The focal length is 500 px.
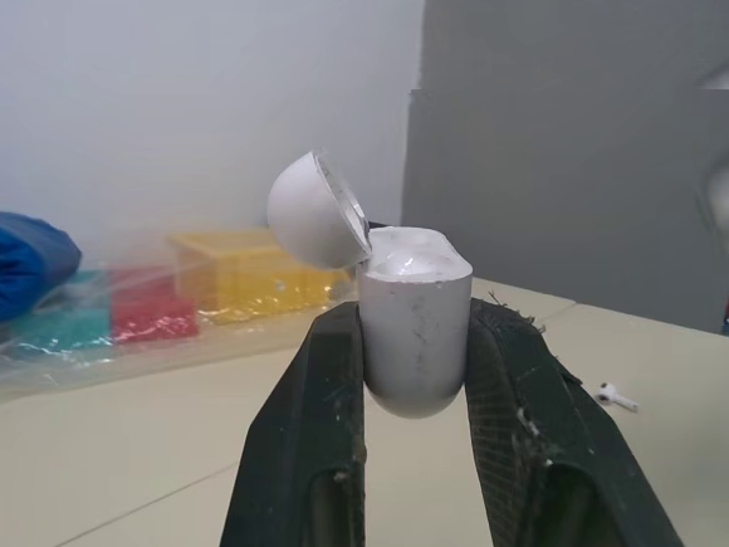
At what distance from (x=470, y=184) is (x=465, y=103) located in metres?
0.13

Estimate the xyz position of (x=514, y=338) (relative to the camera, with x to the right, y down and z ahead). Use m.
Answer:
(0.024, 0.010, 0.077)

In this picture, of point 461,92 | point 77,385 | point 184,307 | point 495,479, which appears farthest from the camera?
point 461,92

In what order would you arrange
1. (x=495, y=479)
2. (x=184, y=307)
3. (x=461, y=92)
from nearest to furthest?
(x=495, y=479), (x=184, y=307), (x=461, y=92)

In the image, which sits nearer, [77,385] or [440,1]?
[77,385]

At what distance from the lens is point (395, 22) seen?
850 mm

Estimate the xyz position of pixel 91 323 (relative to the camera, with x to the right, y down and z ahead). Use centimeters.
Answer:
(-22.0, 4.1, 39.6)

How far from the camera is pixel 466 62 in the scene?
80.0cm

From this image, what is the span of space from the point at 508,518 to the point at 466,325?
0.102 feet

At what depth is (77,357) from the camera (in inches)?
14.48

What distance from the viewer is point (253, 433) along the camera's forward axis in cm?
6.5

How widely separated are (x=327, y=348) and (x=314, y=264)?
15 mm

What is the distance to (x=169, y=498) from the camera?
0.24 metres

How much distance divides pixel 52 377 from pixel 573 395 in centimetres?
37.2

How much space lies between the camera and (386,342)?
83 mm

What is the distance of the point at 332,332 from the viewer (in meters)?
0.08

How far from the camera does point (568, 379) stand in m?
0.07

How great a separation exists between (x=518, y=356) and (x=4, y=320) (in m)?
0.44

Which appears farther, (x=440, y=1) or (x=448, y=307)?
(x=440, y=1)

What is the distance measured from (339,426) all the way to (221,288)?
44.4 cm

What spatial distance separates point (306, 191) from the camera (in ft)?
0.25

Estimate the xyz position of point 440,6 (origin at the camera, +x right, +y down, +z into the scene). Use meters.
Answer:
(0.127, -0.446, 0.815)
